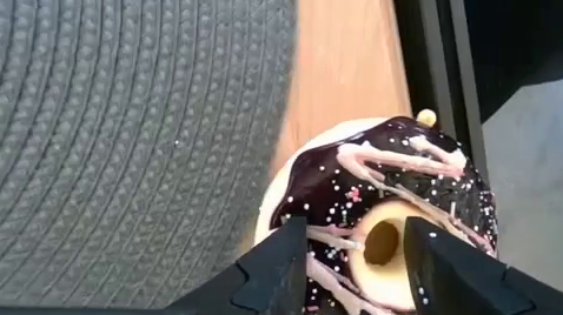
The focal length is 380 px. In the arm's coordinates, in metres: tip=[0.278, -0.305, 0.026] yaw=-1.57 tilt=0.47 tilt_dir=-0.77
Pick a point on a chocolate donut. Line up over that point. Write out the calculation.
Chocolate donut: at (402, 187)
Spot straight below the gripper: (345, 233)
Gap right in the image ≈ 0.013 m
Gap up in the image ≈ 0.014 m
Image right, in the arm's axes = (cos(yaw), sin(yaw)) = (cos(-1.57), sin(-1.57)) = (0.001, -1.000)
Image up, in the arm's axes = (-sin(yaw), cos(yaw)) = (1.000, 0.001)
Move = gap right * image right + gap up * image up = 0.013 * (0.001, -1.000) + 0.014 * (1.000, 0.001) = (0.014, -0.013) m
Goal = tip + move = (0.278, -0.305) + (0.014, -0.013) = (0.292, -0.318) m
Distance to move = sqrt(0.014^2 + (-0.013)^2) = 0.019 m
Lined up before the move (within 0.02 m)? 0.019 < 0.02, so yes
